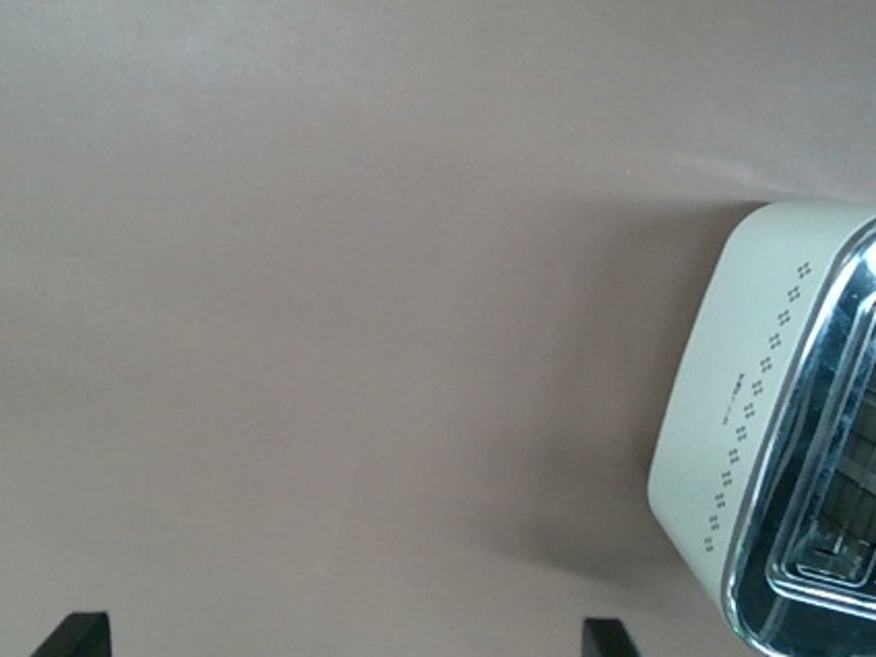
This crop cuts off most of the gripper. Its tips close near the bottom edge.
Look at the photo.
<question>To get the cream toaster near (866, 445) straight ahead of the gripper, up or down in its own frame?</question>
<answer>down</answer>
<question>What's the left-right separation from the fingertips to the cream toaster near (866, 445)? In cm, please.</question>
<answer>26.1 cm to the right</answer>
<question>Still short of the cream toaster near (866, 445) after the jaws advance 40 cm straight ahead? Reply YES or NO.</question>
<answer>NO</answer>
